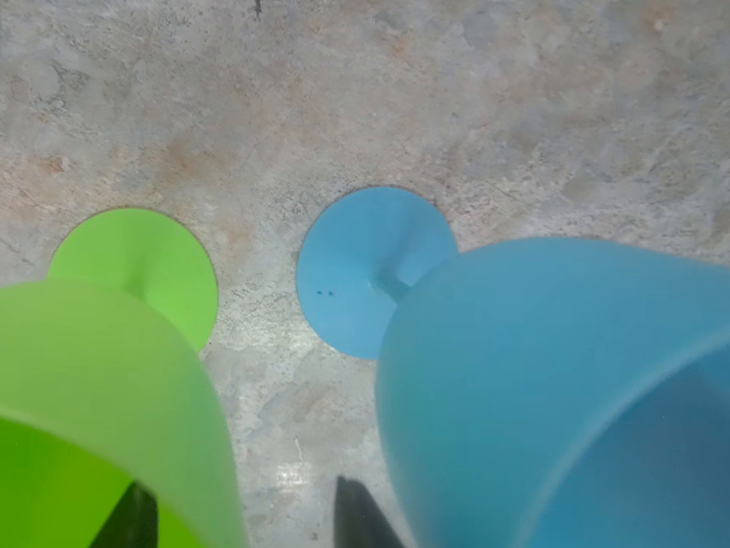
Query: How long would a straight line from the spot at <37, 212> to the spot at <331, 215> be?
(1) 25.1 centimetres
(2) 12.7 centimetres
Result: 2
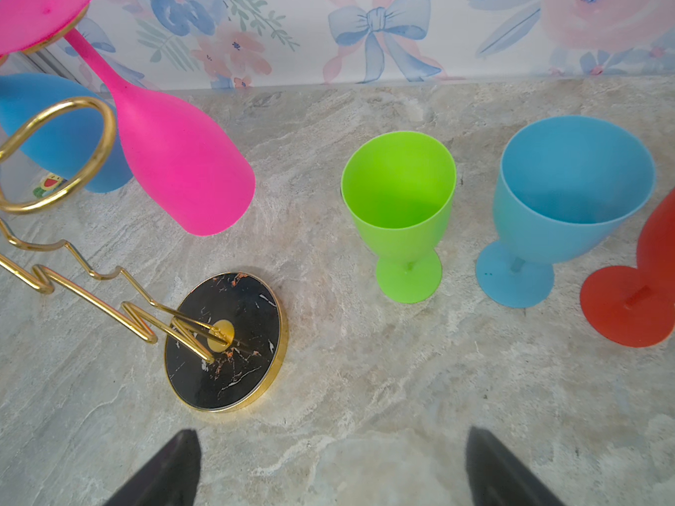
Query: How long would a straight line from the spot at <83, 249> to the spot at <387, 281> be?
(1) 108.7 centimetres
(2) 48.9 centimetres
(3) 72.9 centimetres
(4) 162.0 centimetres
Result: 2
